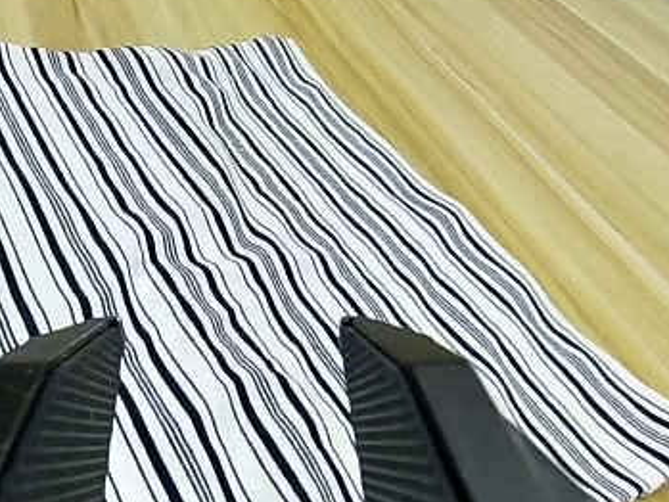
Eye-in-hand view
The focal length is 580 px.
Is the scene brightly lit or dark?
Brightly lit
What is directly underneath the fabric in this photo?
A wooden surface
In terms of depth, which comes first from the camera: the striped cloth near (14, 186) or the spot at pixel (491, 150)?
striped cloth near (14, 186)
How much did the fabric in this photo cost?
The photo can't tell us what the fabric cost.
